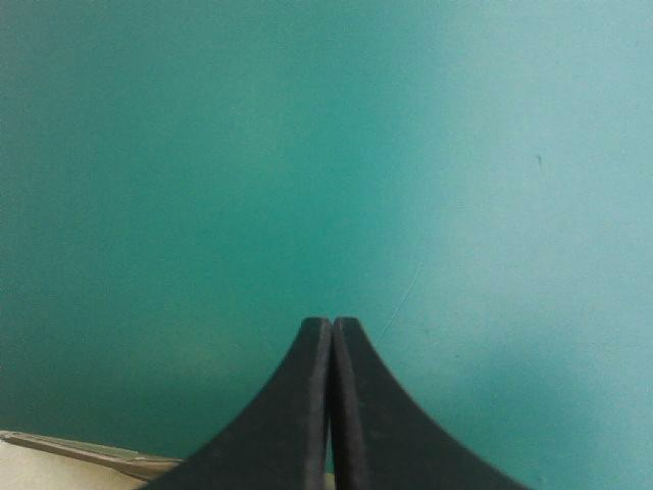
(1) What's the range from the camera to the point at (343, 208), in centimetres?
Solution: roughly 33.5 cm
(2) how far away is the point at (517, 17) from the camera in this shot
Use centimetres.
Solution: roughly 32.4 cm
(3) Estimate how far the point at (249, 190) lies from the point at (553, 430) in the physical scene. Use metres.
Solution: roughly 0.236 m
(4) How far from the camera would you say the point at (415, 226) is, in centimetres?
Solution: roughly 31.3 cm
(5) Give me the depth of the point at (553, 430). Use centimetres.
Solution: roughly 25.7 cm
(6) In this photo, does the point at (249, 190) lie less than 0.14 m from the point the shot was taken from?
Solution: no
